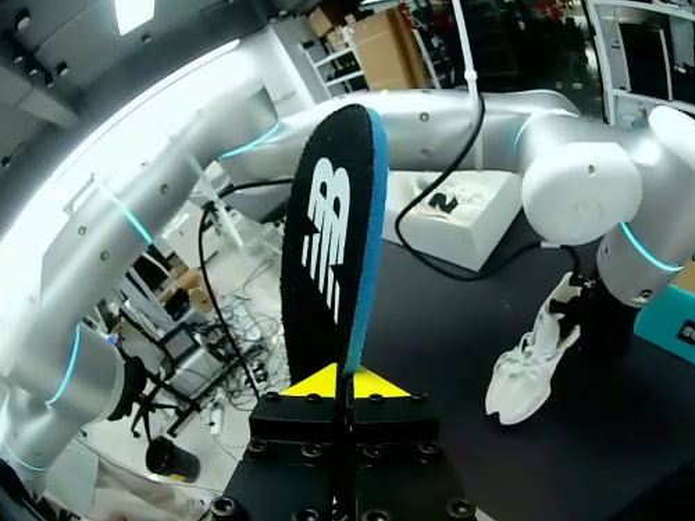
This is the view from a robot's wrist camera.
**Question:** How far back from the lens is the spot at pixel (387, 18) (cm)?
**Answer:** The depth is 246.3 cm.

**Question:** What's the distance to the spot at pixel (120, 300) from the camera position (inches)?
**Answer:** 62.9 in from the camera.

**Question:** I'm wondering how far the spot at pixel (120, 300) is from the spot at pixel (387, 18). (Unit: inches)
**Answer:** approx 146.8 in

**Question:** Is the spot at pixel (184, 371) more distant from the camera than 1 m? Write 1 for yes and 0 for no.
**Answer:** 1

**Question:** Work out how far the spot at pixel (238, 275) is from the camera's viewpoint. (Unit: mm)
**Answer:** 2922 mm from the camera.

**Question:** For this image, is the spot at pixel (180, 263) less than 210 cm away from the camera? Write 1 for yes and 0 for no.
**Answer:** 0

